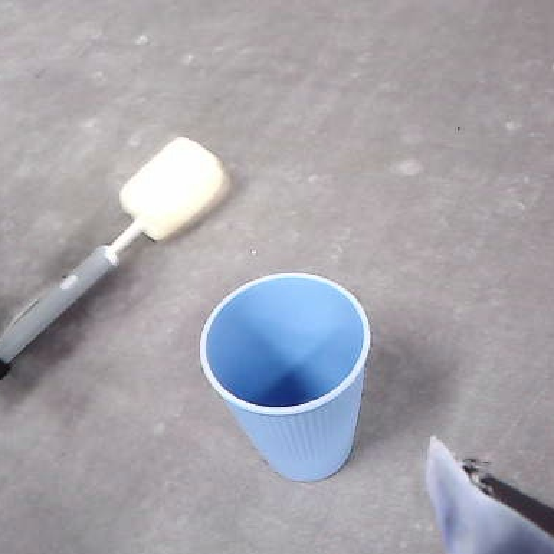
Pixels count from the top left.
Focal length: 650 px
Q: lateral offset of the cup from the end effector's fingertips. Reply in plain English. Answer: Around 4.1 centimetres to the right.
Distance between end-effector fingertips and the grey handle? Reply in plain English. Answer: 37.6 centimetres in a straight line.
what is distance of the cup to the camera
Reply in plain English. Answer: The camera is 35.9 centimetres from the cup.
